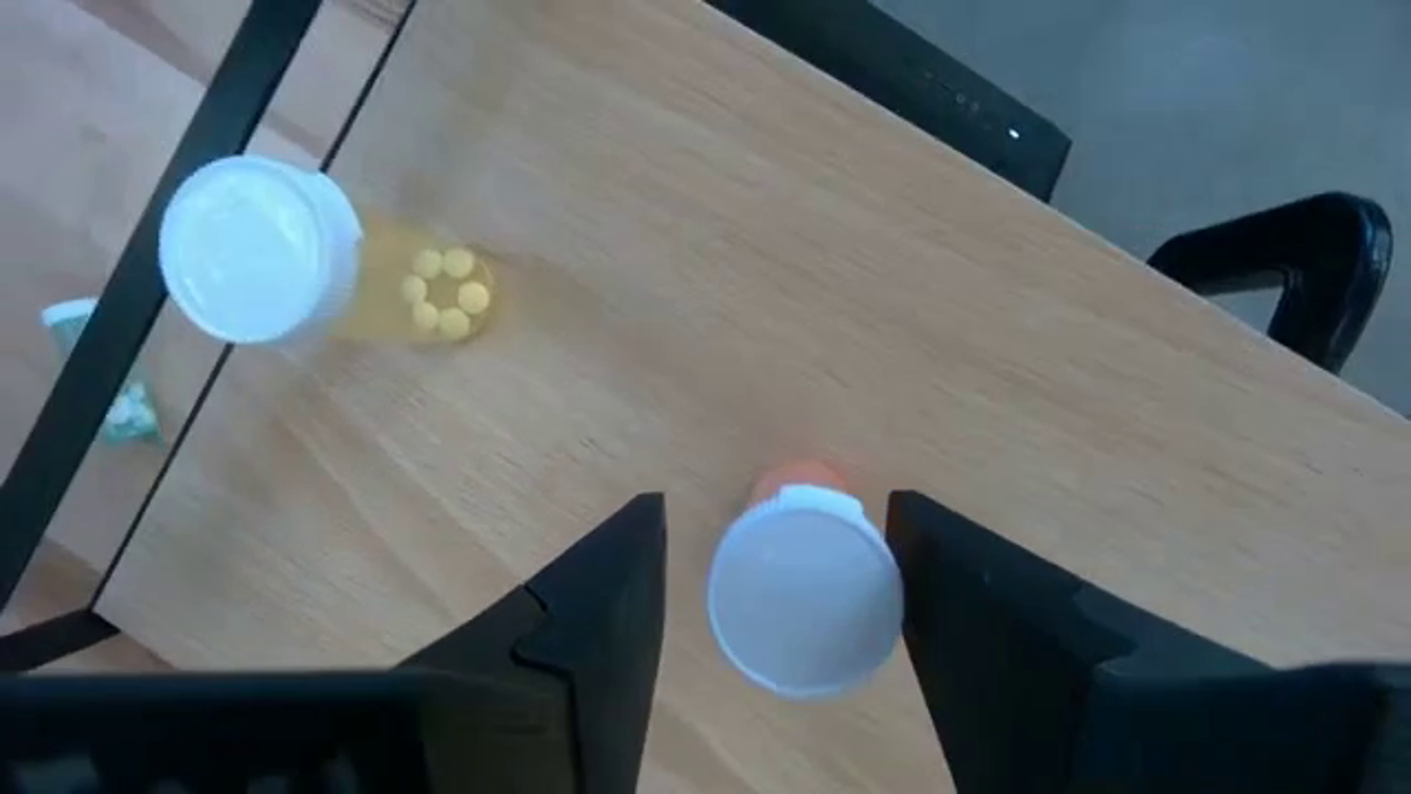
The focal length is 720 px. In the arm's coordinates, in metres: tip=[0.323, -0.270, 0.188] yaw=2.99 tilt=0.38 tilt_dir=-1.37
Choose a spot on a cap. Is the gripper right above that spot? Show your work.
Cap: pixel (805, 576)
Spot straight below the gripper: (790, 518)
Offset right in the image ≈ 0.003 m
Offset up in the image ≈ -0.005 m
Image right, in the arm's axes = (cos(yaw), sin(yaw)) = (cos(2.99), sin(2.99)) = (-0.989, 0.151)
Image up, in the arm's axes = (-sin(yaw), cos(yaw)) = (-0.151, -0.989)
Move = offset right * image right + offset up * image up = 0.003 * (-0.989, 0.151) + (-0.005) * (-0.151, -0.989) = (-0.002, 0.005) m
Goal = tip + move = (0.323, -0.270) + (-0.002, 0.005) = (0.321, -0.265) m
Length of the move = sqrt((-0.002)^2 + 0.005^2) = 0.005 m
Lined up (within 0.02 m)? 0.005 < 0.02, so yes
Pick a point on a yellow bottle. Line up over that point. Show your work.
Yellow bottle: pixel (292, 263)
Spot straight below the gripper: (790, 518)
Offset right in the image ≈ -0.068 m
Offset up in the image ≈ 0.037 m
Image right, in the arm's axes = (cos(yaw), sin(yaw)) = (cos(2.99), sin(2.99)) = (-0.989, 0.151)
Image up, in the arm's axes = (-sin(yaw), cos(yaw)) = (-0.151, -0.989)
Move = offset right * image right + offset up * image up = -0.068 * (-0.989, 0.151) + 0.037 * (-0.151, -0.989) = (0.062, -0.047) m
Goal = tip + move = (0.323, -0.270) + (0.062, -0.047) = (0.385, -0.317) m
Length of the move = sqrt(0.062^2 + (-0.047)^2) = 0.078 m
Lined up before moving (within 0.02 m)? 0.078 >= 0.02, so no
